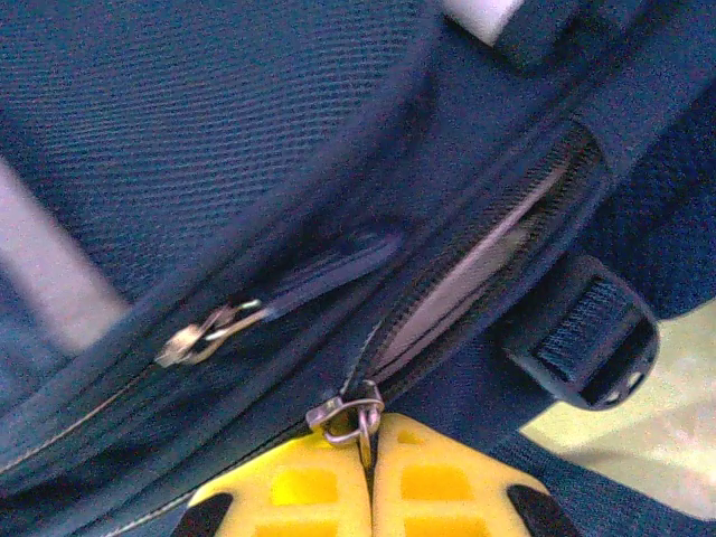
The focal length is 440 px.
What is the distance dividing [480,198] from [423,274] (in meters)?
0.019

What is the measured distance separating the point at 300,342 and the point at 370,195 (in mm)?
34

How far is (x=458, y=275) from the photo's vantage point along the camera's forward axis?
89 mm

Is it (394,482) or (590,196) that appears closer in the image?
(394,482)

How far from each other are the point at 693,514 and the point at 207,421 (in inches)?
7.09

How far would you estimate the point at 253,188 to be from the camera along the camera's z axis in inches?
3.44

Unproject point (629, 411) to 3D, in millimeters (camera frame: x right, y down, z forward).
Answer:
(106, 56, 171)

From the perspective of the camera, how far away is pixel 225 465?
9.3 cm

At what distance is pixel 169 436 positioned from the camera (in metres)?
0.090

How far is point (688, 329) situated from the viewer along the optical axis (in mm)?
171

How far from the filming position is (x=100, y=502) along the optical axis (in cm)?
9.2

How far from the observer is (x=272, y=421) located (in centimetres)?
9.1

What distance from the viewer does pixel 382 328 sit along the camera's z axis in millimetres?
88

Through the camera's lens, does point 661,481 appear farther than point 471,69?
Yes

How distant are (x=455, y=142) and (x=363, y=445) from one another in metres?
0.063

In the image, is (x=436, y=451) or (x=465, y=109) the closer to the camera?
(x=436, y=451)

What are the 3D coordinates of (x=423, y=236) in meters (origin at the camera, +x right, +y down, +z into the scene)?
(0.013, -0.007, 0.089)

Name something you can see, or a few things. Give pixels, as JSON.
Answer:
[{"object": "buckle strap", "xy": [587, 348]}]
